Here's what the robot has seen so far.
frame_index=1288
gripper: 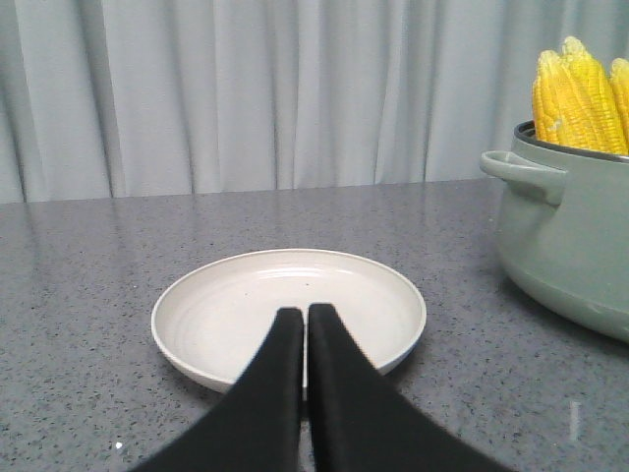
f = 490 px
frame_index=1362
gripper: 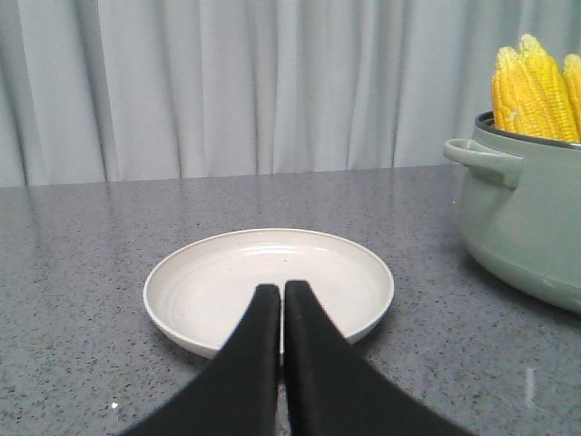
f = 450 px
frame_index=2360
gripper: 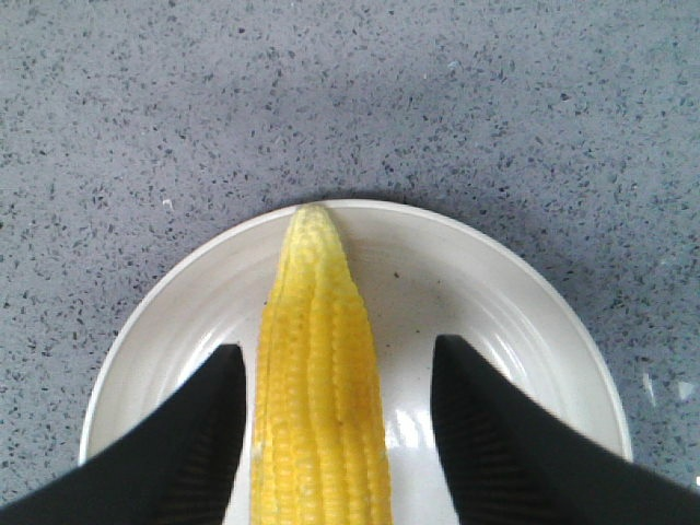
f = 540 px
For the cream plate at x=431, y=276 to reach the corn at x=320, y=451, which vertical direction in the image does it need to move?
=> down
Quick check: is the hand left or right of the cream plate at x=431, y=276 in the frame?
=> left
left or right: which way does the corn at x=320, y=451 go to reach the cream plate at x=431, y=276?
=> right
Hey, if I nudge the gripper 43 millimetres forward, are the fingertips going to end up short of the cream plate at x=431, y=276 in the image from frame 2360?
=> yep
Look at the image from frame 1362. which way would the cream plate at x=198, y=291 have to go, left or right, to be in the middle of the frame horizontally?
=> right
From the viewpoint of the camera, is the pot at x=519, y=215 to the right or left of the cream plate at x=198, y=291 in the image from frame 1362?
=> right
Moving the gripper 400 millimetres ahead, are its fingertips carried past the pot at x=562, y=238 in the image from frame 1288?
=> yep
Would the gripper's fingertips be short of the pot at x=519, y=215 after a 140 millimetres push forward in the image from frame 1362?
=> yep
